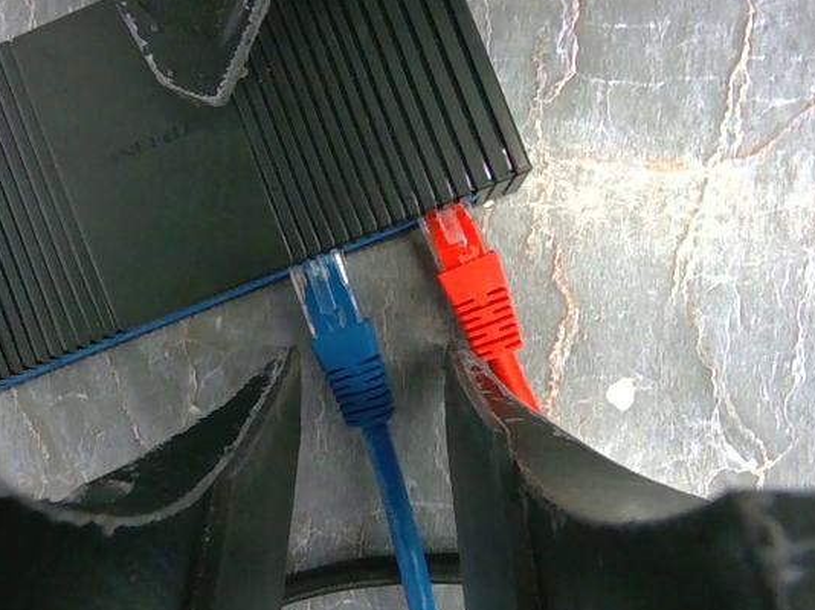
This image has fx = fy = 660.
Measured along the approach axis, the fingertips are short of the red plug at 473,282 by 1.0 centimetres.
The sideways correction needed to align the end effector with the red plug at 473,282 is 2.2 centimetres right.
